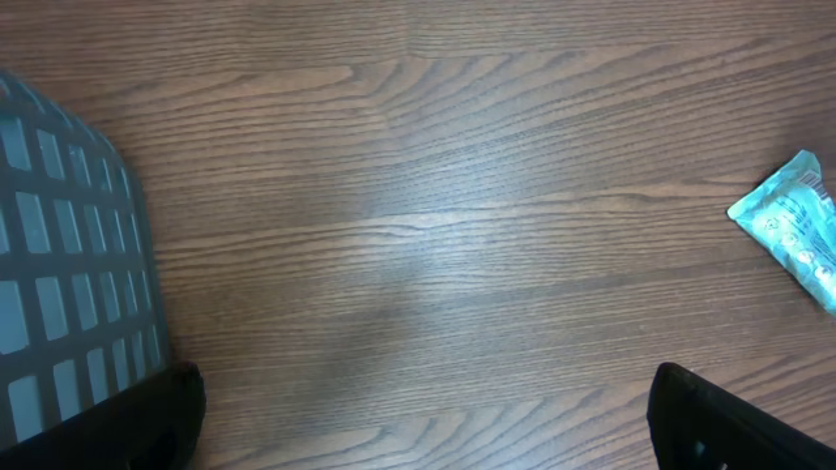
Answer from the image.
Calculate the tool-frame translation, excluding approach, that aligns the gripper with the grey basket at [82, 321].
Move the gripper 158 mm left and 51 mm down.
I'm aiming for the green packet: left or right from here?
For the green packet, it's right.
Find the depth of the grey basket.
It's 198 mm away.
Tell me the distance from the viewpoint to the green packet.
Somewhere near 362 mm.
